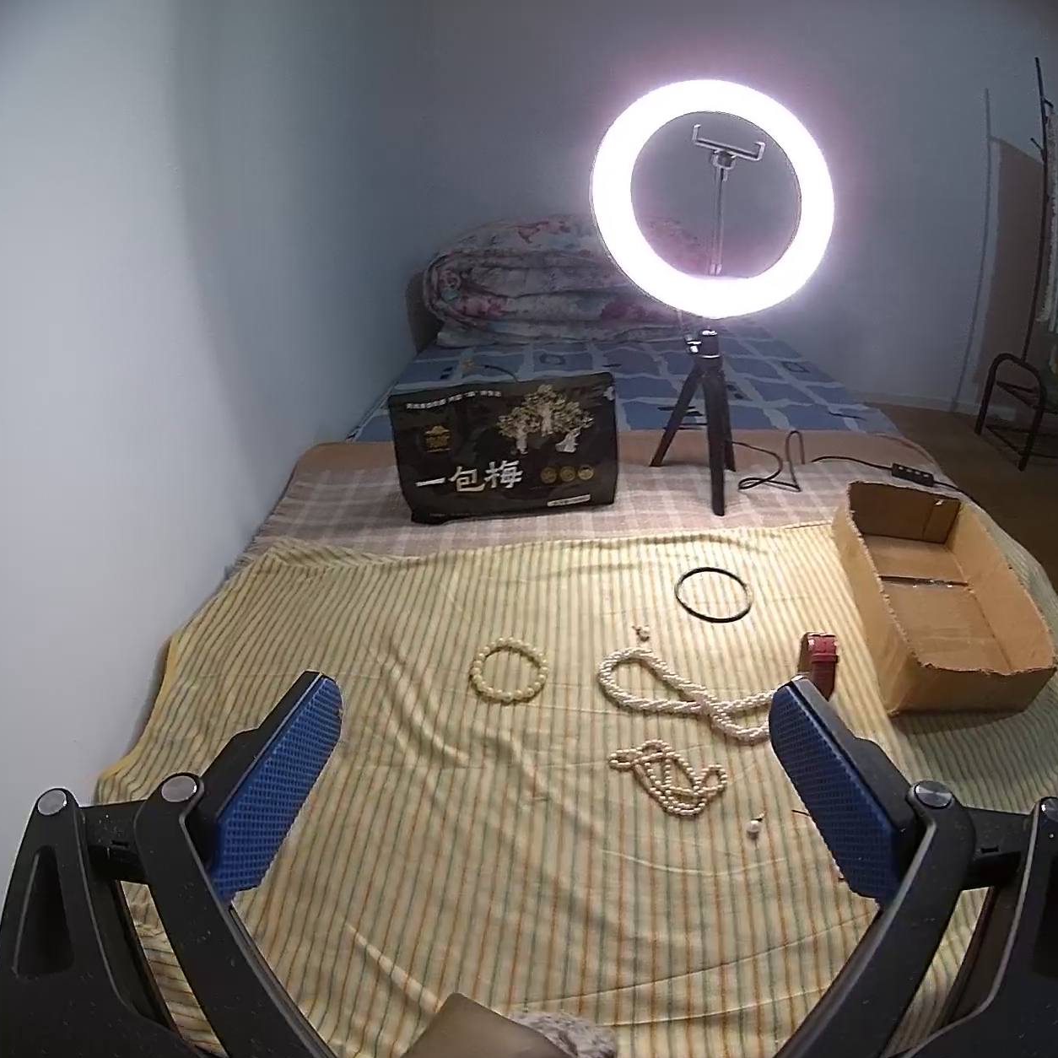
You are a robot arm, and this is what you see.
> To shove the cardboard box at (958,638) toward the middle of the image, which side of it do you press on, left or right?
Right
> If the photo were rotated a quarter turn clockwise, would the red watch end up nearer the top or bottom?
Bottom
